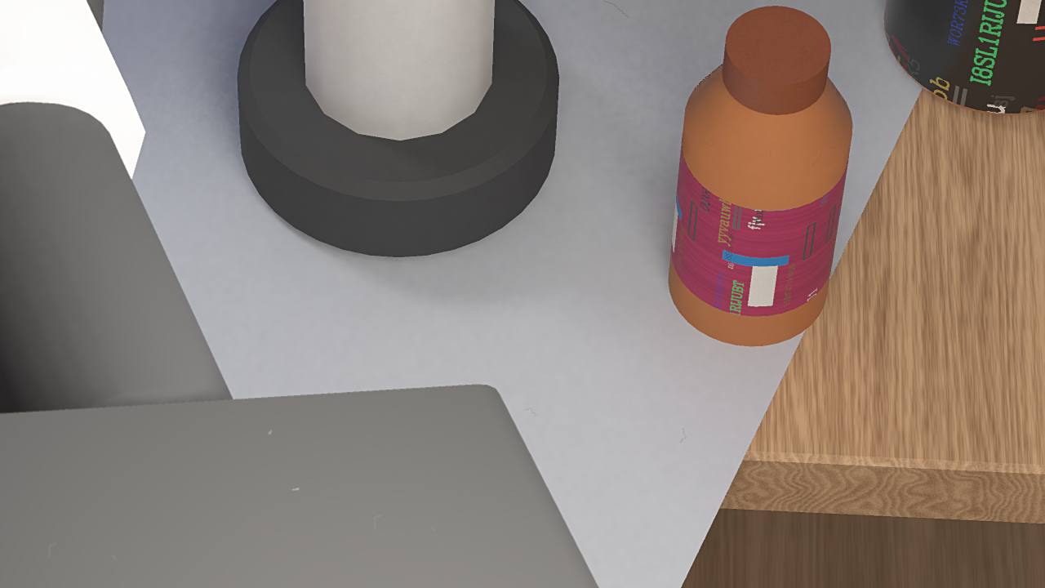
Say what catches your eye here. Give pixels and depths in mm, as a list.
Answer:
- bottle [760,183]: 1028 mm

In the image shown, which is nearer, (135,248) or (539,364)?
(135,248)

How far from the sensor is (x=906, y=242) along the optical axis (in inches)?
43.93

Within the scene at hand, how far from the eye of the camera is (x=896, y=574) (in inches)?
78.82

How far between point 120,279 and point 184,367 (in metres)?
0.020

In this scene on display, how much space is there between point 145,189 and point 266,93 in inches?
2.07

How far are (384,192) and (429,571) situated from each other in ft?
1.601

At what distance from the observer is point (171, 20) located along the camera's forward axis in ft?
3.816

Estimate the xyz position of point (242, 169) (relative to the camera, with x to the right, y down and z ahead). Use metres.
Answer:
(-0.087, -0.039, 1.125)

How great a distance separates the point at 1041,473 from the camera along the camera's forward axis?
106.5 centimetres

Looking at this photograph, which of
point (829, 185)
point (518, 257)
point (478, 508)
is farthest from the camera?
point (518, 257)

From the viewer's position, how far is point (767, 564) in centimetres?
200.4

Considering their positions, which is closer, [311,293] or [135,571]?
[135,571]

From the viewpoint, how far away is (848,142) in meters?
1.039

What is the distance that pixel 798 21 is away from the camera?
1.023 meters

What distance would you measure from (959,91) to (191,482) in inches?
23.29

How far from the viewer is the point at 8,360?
60.4 cm

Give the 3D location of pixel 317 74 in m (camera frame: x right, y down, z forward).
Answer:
(-0.062, -0.066, 1.085)
